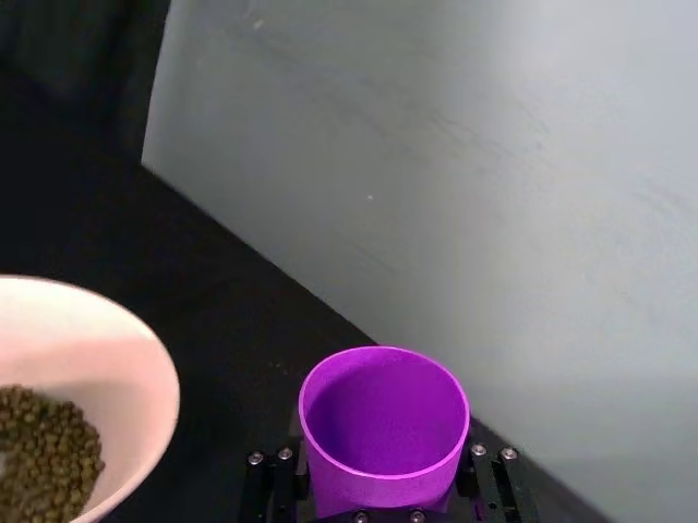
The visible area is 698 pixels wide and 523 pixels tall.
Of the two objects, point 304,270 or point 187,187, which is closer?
point 304,270

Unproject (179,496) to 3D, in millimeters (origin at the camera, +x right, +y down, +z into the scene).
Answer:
(-99, 138, 250)

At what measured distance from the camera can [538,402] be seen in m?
0.71

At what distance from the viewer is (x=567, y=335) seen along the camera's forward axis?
66.6 centimetres

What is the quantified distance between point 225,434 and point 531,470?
1.011 feet

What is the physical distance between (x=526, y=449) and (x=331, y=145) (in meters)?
0.63

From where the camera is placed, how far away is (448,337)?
743 mm

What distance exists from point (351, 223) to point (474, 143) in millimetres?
241

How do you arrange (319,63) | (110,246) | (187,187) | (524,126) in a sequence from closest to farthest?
(110,246) → (524,126) → (319,63) → (187,187)

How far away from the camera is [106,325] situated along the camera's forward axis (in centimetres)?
23.0

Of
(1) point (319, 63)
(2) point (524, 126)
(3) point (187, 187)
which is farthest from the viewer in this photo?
(3) point (187, 187)

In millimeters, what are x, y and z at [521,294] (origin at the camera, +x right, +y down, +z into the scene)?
(274, 52, 676)

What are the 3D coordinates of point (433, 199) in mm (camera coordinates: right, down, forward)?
(137, -99, 687)

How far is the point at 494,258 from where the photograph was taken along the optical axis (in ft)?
2.22

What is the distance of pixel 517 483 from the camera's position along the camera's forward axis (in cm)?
12.6

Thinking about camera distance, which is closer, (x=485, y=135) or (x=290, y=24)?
(x=485, y=135)

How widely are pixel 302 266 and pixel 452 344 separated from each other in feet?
1.00

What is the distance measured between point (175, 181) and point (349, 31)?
45.6 cm

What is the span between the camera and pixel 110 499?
0.523 ft

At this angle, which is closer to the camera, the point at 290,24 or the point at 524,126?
the point at 524,126

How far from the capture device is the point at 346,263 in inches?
30.57

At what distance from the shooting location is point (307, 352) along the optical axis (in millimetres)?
390

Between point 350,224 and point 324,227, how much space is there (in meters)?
0.05
